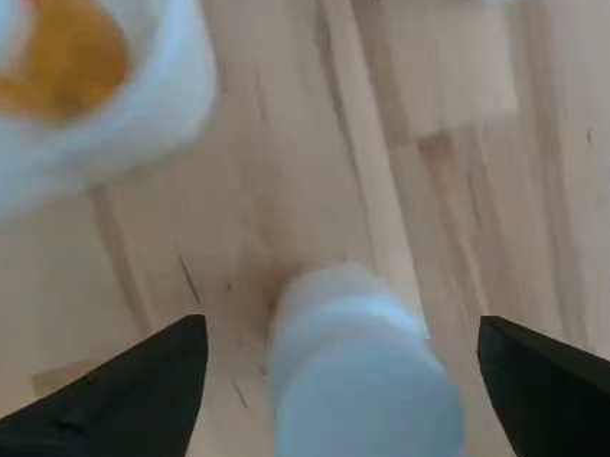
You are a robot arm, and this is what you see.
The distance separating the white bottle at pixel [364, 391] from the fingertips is 2.9 cm.
